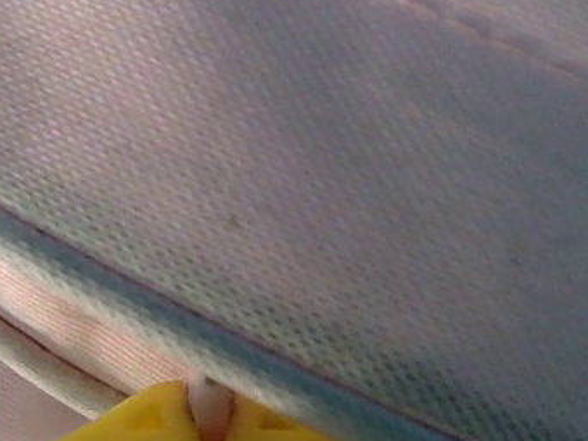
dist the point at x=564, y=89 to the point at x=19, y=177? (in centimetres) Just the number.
7.0
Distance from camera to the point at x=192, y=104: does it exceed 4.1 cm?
yep
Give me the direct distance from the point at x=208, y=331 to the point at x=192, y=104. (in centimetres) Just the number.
2.7
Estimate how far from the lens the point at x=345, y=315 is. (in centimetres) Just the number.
7.5
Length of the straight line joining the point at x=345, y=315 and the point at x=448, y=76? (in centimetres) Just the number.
3.4
